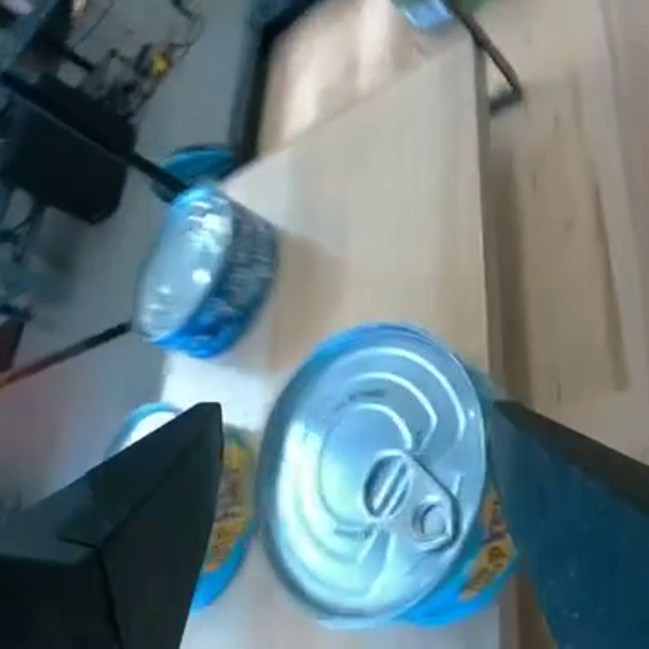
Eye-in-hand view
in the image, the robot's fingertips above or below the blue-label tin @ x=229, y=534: Above.
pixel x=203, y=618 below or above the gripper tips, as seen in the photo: Below.
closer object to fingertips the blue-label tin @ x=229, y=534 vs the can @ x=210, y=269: The blue-label tin.
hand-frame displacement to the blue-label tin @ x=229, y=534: 1.6 inches to the left, then 3.9 inches down, then 3.6 inches forward.
